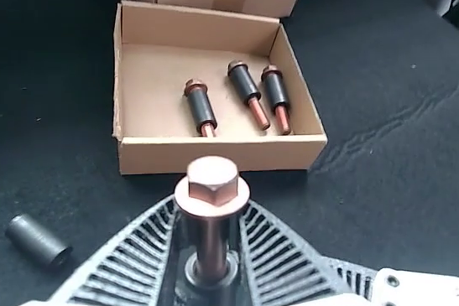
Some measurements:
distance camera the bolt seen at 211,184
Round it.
11 centimetres
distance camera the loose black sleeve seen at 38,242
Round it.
22 centimetres
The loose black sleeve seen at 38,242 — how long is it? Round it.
4 centimetres
